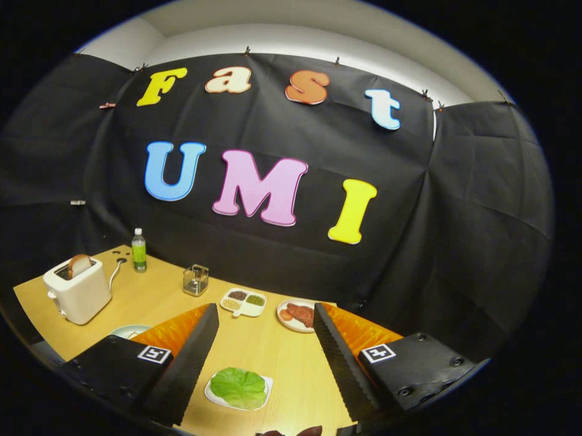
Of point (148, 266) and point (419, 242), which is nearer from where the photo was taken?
point (148, 266)

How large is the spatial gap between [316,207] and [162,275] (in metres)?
0.716

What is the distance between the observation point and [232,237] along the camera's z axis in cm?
81.0

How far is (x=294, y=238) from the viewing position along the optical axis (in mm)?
817

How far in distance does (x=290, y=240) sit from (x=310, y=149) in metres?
0.438

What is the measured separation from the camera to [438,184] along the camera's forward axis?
0.727 metres

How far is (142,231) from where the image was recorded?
0.802 m

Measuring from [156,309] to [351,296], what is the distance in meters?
0.843

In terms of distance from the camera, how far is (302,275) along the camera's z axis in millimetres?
844

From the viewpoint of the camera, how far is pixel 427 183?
779mm

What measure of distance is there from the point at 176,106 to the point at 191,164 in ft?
1.318

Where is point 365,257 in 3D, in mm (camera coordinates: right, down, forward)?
(340, 198, 844)

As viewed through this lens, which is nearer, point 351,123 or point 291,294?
point 351,123

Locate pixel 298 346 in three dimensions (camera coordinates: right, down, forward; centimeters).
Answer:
(3.4, 42.4, 46.0)

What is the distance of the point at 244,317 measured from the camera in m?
0.562

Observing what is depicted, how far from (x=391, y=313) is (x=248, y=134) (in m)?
1.158

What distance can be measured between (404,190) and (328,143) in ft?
1.371

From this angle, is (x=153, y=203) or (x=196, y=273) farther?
(x=153, y=203)

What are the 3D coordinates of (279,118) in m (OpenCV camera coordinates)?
(-0.036, -0.481, 0.744)

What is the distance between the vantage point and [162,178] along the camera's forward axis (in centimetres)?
76.9

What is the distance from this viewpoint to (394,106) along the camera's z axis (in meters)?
0.724
